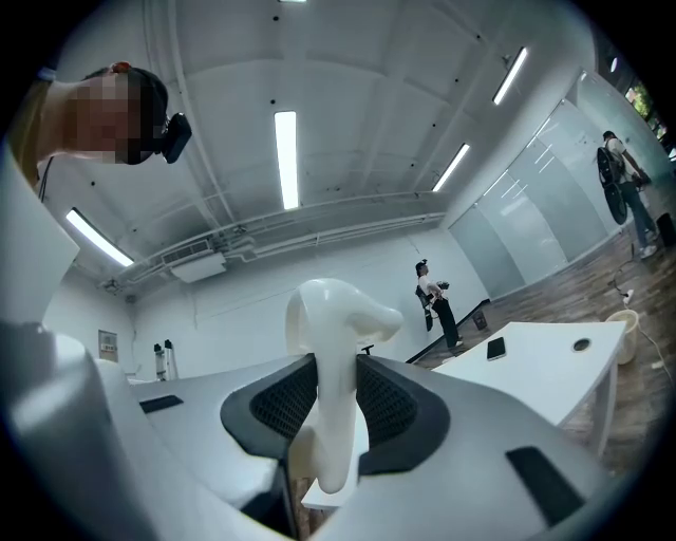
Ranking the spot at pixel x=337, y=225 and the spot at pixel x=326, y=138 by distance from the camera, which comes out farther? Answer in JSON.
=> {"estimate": "spot at pixel x=337, y=225"}
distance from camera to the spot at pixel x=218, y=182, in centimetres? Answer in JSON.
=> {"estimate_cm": 186}
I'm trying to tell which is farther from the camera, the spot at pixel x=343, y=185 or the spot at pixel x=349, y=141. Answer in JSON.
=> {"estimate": "spot at pixel x=343, y=185"}
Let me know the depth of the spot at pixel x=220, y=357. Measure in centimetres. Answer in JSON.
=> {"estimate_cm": 209}
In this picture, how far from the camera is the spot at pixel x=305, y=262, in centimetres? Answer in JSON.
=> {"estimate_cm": 308}
